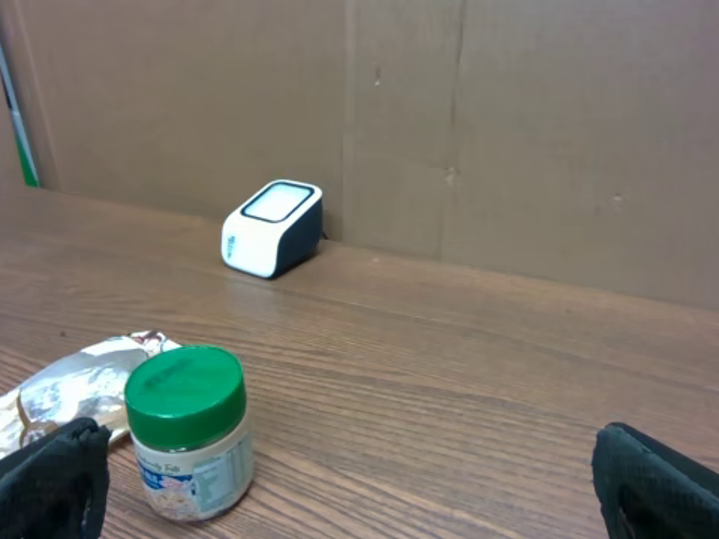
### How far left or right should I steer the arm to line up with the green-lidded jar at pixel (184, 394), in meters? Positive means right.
-0.098

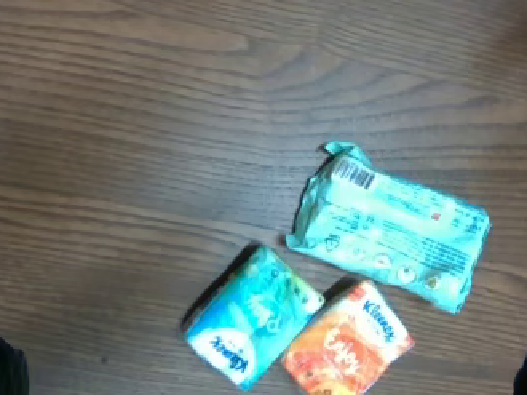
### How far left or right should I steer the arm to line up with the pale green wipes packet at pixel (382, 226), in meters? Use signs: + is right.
0.074

